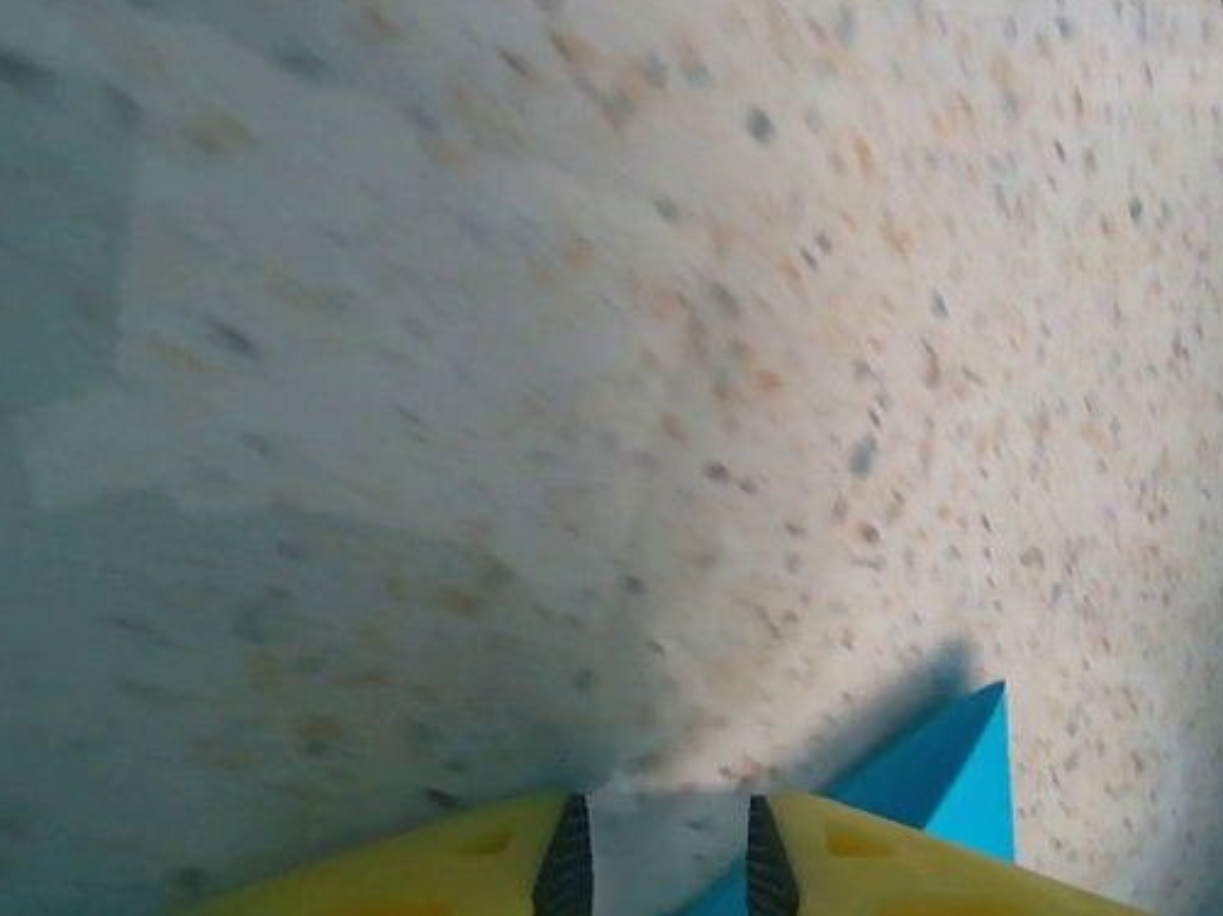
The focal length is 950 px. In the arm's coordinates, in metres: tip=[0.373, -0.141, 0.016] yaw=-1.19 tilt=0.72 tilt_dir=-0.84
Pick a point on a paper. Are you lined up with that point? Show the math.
Paper: pixel (946, 771)
Going straight down, the gripper lands at: (624, 806)
Gap right in the image ≈ 0.043 m
Gap up in the image ≈ -0.008 m (as if seen from straight overhead; perspective puts the point's pixel above the landing spot)
Image right, in the arm's axes = (cos(yaw), sin(yaw)) = (cos(-1.19), sin(-1.19)) = (0.372, -0.928)
Image up, in the arm's axes = (-sin(yaw), cos(yaw)) = (0.928, 0.372)
Move = gap right × image right + gap up × image up = 0.043 × (0.372, -0.928) + (-0.008) × (0.928, 0.372) = (0.009, -0.043) m
New position = tip + move = (0.373, -0.141) + (0.009, -0.043) = (0.382, -0.184) m
Distance to move = √(0.009² + (-0.043)²) = 0.044 m
Lined up (within 0.02 m)? 0.044 ≥ 0.02, so no
